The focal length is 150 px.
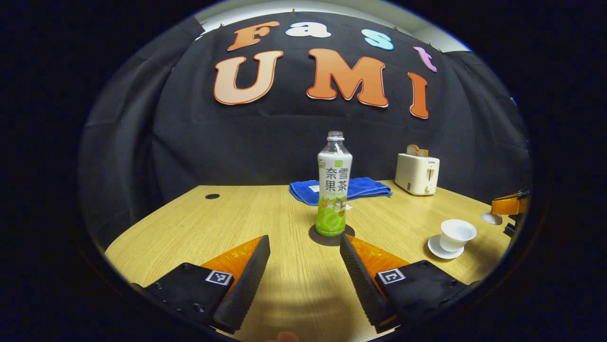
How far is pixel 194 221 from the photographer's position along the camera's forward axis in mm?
290

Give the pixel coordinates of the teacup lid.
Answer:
(491,218)

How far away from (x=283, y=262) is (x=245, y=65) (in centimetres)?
74.9

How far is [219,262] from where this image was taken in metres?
0.083

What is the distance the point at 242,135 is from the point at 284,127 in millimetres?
166

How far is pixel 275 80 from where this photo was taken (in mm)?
480

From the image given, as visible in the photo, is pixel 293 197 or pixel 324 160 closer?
pixel 324 160

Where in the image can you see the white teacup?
(456, 233)

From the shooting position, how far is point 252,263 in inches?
3.56

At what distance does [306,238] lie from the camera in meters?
0.269

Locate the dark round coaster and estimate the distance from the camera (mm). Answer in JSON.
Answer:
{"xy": [317, 236], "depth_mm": 274}

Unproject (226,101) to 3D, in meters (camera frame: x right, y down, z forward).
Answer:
(-0.311, -0.329, 0.487)

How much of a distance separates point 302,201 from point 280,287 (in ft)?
1.057

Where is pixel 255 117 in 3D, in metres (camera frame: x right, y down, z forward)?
(-0.183, -0.246, 0.519)

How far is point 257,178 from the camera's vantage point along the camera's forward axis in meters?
0.595

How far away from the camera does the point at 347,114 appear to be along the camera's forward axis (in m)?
0.555

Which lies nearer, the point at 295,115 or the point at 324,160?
the point at 324,160

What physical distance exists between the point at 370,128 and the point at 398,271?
0.642 m

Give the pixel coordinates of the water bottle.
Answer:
[334,187]

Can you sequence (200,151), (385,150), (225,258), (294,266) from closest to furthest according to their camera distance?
(225,258) → (294,266) → (200,151) → (385,150)

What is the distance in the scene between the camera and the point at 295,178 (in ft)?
2.011
